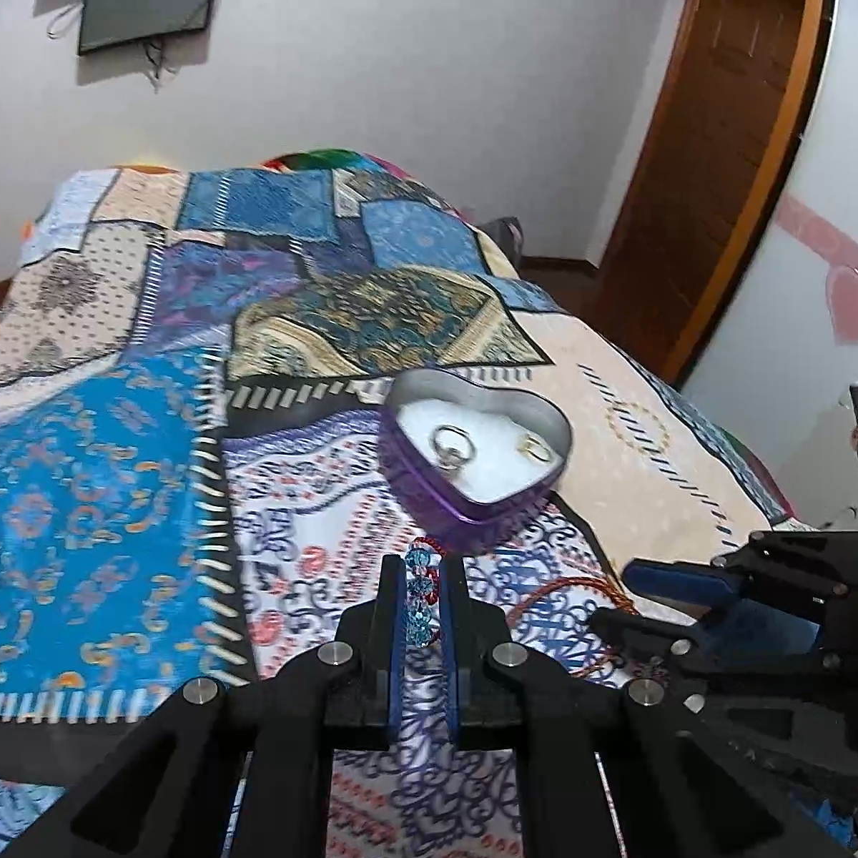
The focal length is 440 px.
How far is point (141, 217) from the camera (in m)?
0.454
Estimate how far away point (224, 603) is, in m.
0.160
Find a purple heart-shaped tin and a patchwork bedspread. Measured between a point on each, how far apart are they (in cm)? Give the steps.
Purple heart-shaped tin: pixel (469, 528), depth: about 18.2 cm
Patchwork bedspread: pixel (151, 495), depth: about 19.9 cm
Gap in the image plane: about 16.3 cm
Depth gap = 19.9 - 18.2 = 1.7 cm
Straight-line distance = sqrt(gap in the image plane^2 + depth gap^2) = sqrt(16.3^2 + 1.7^2) = 16.4 cm
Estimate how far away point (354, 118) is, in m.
1.123
